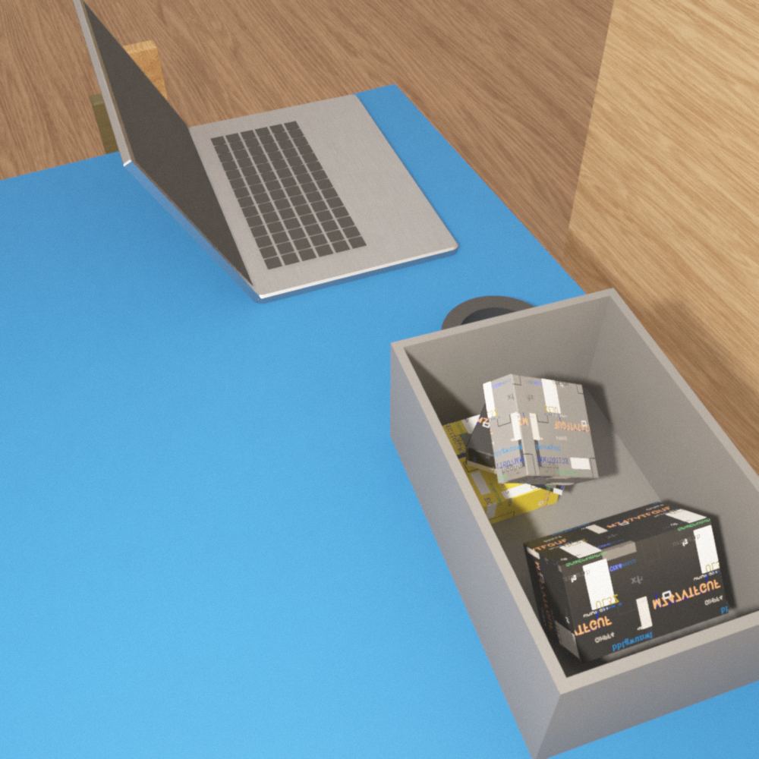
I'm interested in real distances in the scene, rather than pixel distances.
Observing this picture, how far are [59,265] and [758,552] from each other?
2.424 ft

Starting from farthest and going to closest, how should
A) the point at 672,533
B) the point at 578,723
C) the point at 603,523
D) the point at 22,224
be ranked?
the point at 22,224
the point at 603,523
the point at 672,533
the point at 578,723

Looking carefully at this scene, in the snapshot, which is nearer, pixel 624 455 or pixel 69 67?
pixel 624 455

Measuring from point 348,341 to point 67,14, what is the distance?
9.396 ft

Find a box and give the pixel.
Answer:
(540,431)

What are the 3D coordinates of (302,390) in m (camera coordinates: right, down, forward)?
(-0.073, 0.010, 0.817)

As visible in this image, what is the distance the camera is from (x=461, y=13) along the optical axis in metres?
3.148

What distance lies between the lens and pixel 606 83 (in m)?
1.339

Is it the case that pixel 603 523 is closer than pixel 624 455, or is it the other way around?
pixel 603 523

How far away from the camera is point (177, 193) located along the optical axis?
80.9 centimetres

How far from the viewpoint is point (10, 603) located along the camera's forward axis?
67.2cm

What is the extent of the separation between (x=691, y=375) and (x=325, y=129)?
0.705 metres

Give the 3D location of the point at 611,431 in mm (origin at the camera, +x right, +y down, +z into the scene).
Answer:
(209, 47, 779)

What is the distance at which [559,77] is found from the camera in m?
2.845

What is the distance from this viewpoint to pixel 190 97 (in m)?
2.772

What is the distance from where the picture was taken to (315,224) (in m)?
0.962

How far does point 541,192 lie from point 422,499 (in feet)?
6.126

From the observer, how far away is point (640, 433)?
0.733 meters
